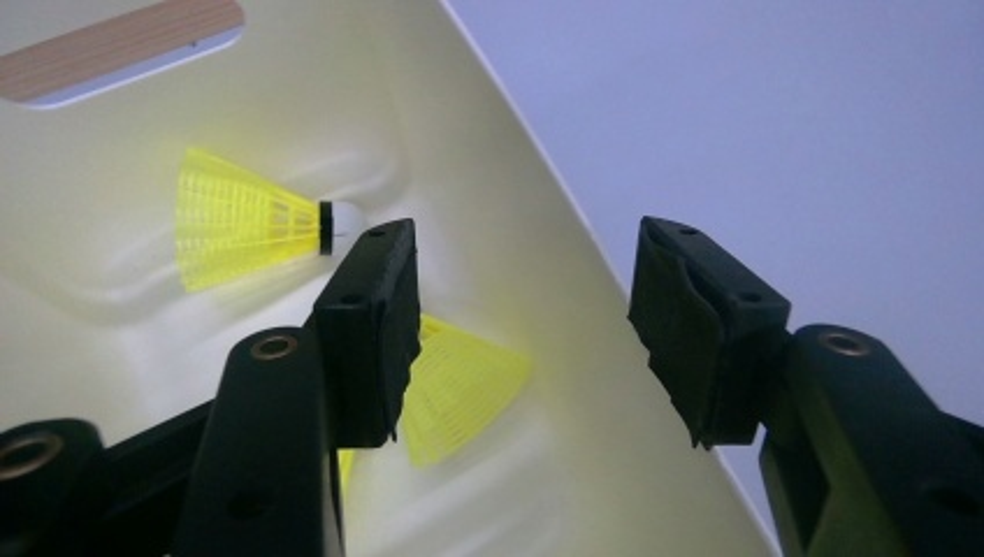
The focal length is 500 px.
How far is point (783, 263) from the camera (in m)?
0.286
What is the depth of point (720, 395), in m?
0.081
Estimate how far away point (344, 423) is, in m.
0.081
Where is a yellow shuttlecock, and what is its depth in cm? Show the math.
Position in the image: (469, 377)
Opposite edges: (450, 454), (478, 337)
Size in the image = √((478 − 450)² + (454 − 337)²) = 120 px
Physical size ≈ 5.7 cm
Depth = focal length × physical size / size in the image = 500 × 5.7 / 120 = 23.8 cm
